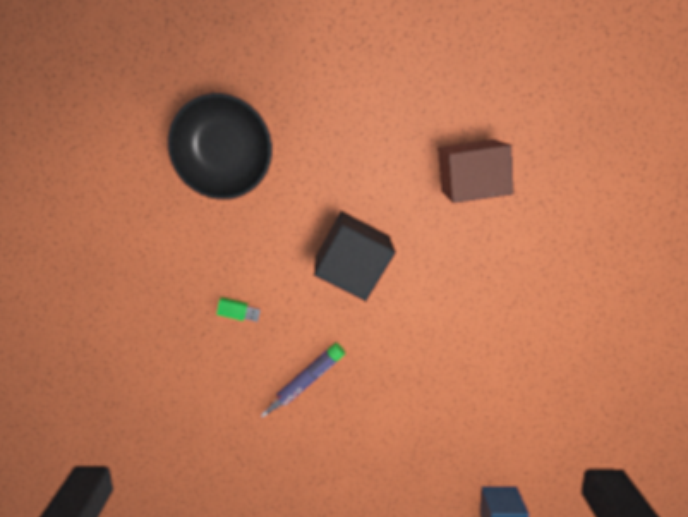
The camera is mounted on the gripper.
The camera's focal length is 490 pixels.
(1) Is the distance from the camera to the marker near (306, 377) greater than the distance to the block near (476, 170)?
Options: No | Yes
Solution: Yes
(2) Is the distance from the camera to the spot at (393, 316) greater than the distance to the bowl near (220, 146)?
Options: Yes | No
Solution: Yes
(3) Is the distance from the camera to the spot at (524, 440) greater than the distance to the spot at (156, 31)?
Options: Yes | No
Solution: Yes
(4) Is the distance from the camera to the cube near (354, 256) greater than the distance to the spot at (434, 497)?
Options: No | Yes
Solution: No
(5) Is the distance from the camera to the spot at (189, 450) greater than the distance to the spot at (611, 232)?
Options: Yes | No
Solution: Yes
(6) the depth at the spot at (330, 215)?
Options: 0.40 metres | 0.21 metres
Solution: 0.40 metres
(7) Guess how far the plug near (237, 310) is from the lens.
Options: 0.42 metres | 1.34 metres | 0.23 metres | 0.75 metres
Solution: 0.42 metres
